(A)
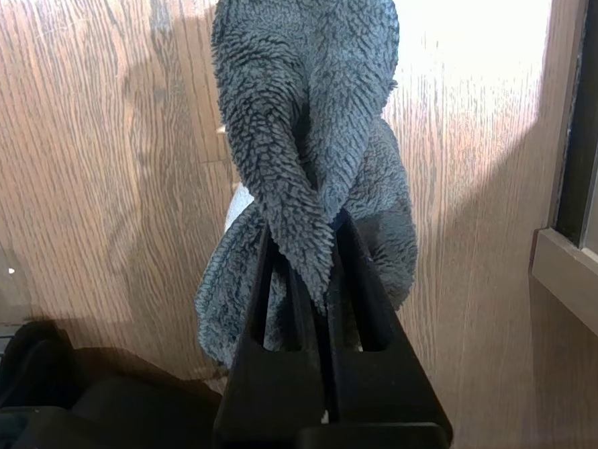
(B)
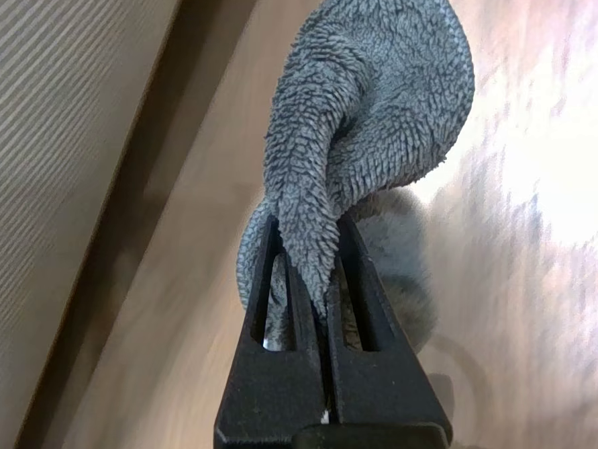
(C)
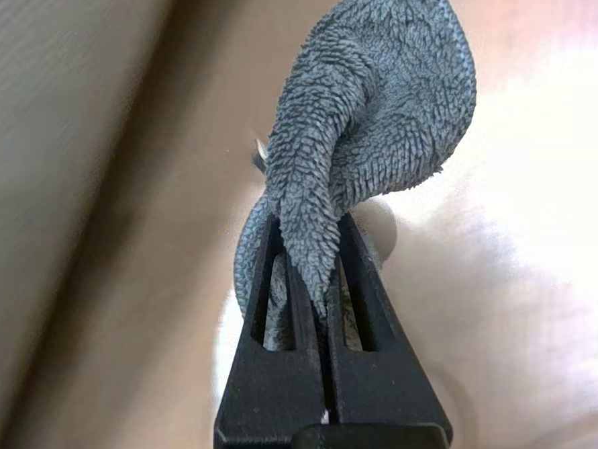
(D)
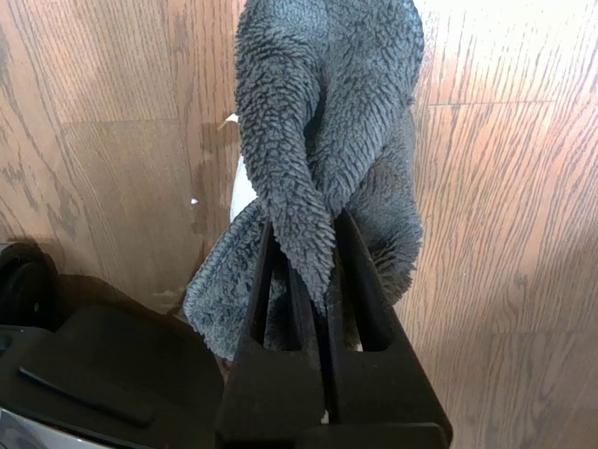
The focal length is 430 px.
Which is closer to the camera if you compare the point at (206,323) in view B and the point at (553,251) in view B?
the point at (553,251) in view B
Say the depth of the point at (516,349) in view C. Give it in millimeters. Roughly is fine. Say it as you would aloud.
two hundred millimetres
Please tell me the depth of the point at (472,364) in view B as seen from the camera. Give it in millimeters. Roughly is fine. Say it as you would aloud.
two hundred six millimetres
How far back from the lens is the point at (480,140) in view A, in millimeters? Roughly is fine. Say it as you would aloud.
four hundred seventy-nine millimetres
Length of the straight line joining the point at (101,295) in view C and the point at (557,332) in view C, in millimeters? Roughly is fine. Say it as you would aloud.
two hundred forty-eight millimetres
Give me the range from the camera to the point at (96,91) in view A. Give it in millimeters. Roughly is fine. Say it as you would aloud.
four hundred twenty-nine millimetres
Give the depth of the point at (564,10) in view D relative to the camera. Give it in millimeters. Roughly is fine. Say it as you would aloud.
four hundred twenty-three millimetres
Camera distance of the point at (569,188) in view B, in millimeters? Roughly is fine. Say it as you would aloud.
two hundred millimetres
